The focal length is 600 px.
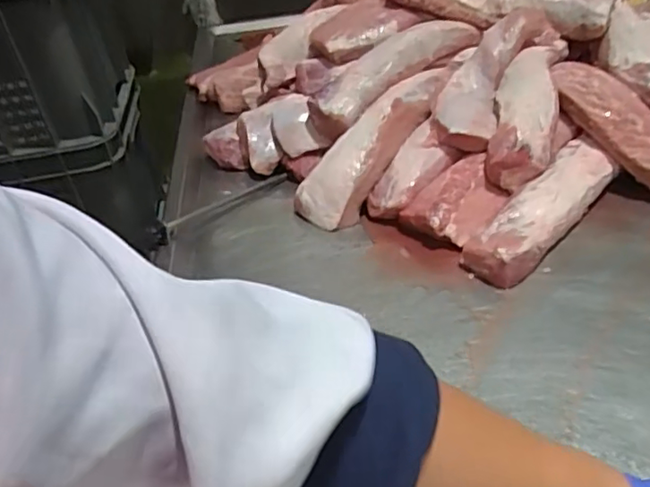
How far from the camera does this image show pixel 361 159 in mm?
951

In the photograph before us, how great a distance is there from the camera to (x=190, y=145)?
1.251 meters

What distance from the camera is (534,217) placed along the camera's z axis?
2.705 feet

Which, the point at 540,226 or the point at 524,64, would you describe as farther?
the point at 524,64

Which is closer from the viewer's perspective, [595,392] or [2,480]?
[2,480]

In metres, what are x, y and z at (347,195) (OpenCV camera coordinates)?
(0.037, -0.076, 0.944)

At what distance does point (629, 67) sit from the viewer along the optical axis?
3.291ft

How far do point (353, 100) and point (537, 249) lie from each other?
15.98 inches

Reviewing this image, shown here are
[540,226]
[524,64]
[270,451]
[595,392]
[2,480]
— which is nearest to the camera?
[2,480]

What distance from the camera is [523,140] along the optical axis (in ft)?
2.933

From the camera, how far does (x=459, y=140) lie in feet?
3.094

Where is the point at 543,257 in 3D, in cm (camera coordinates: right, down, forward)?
(30.9, 1.9, 82.8)

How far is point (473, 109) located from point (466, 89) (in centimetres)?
4.0

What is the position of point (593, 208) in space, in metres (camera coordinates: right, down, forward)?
(0.426, -0.056, 0.925)

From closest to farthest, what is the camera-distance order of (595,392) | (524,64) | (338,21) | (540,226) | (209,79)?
(595,392) → (540,226) → (524,64) → (338,21) → (209,79)

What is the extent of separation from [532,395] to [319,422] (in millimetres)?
454

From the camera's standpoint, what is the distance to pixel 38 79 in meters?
0.815

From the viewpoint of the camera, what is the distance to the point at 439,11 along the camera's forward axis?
1106 millimetres

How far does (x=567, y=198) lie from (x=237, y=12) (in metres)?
1.735

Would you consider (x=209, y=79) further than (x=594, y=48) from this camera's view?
Yes

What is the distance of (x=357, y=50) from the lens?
3.642ft

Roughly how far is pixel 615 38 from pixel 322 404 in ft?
3.392

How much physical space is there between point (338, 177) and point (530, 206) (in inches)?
11.71
